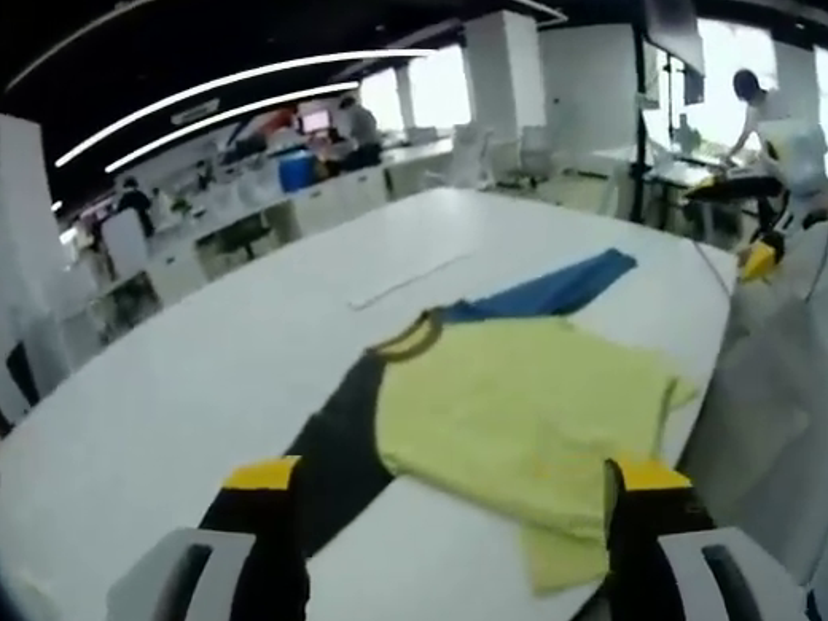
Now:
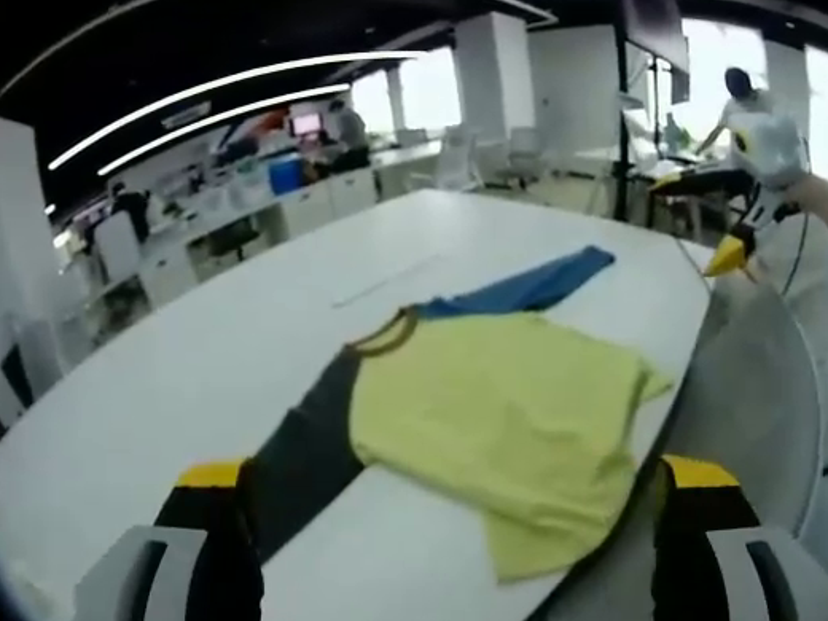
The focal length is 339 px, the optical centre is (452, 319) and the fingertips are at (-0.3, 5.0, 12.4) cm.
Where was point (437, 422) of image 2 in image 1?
[466, 431]
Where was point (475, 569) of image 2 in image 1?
[512, 579]
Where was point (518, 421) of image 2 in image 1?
[549, 429]
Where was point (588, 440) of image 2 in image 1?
[620, 449]
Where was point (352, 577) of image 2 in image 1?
[385, 590]
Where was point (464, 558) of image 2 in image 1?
[501, 568]
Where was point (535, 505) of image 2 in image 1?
[574, 516]
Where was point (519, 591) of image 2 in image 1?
[557, 600]
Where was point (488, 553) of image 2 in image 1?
[525, 563]
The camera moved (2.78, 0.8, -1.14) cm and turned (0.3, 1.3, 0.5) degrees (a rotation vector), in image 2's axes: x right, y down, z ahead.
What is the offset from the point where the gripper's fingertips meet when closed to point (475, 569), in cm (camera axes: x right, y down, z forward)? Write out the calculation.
Same point in image 1: (512, 579)
Lens distortion: too large to triangulate
Depth by eye ≈ 23.0 cm
Right of the camera ≈ 1.9 cm
Down from the camera ≈ 21.2 cm
Offset = (right, down, depth) - fingertips = (1.9, 21.2, 23.0) - (-0.3, 5.0, 12.4) = (2.2, 16.2, 10.6) cm
Between the fingers? no
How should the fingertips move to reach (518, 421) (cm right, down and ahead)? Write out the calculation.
Same point in image 1: (549, 429)
Lens distortion: too large to triangulate
Depth by eye ≈ 36.1 cm
Right of the camera ≈ 7.3 cm
Down from the camera ≈ 11.4 cm
Offset = (right, down, depth) - fingertips = (7.3, 11.4, 36.1) - (-0.3, 5.0, 12.4) = (7.6, 6.4, 23.7) cm
Between the fingers? no
